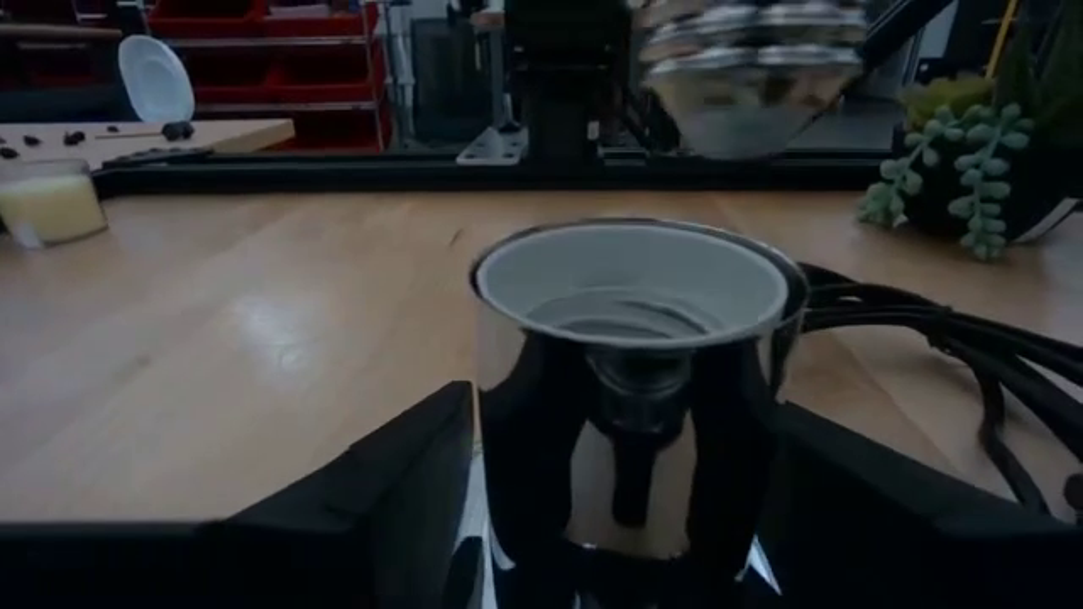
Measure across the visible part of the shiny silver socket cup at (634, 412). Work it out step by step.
Real size ≈ 4.1 cm
Opposite edges: (480, 415), (772, 410)
Apparent size = sqrt((772 - 480)^2 + (415 - 410)^2) = 292 px
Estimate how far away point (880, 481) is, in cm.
6.6
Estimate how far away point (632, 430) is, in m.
0.070
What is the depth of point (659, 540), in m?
0.077
